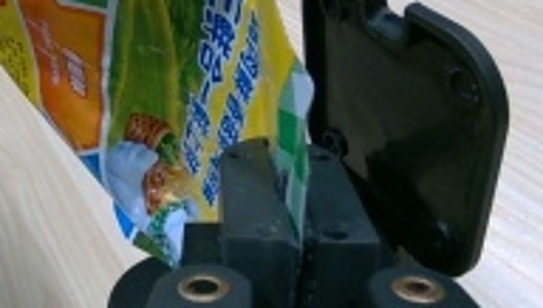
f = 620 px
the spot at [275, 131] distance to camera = 10 centimeters
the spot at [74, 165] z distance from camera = 37 centimeters
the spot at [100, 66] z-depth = 15 centimeters
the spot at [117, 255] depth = 31 centimeters
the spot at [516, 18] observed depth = 42 centimeters
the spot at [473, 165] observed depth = 13 centimeters
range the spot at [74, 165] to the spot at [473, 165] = 29 centimeters
